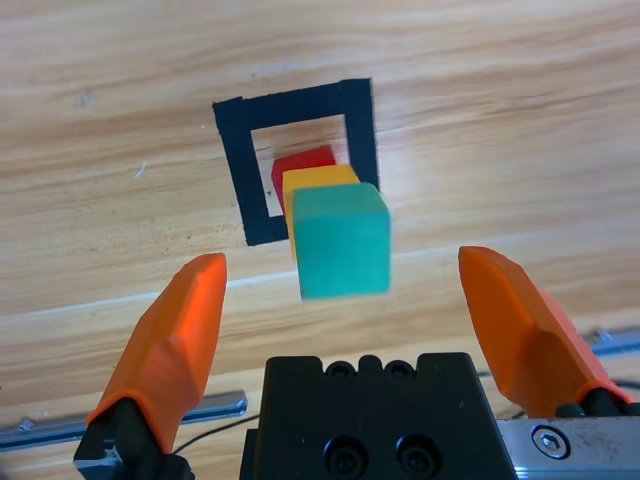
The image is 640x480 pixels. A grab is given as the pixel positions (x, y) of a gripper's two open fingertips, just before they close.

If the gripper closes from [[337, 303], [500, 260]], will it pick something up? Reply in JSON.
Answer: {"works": false, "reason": "misses"}

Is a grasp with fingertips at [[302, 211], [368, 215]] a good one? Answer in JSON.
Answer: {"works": false, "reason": "too_narrow"}

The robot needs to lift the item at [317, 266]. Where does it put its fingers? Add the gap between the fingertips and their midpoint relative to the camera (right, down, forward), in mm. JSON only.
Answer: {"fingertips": [[266, 237], [400, 220]], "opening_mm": 66, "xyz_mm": [7, -7, 195]}

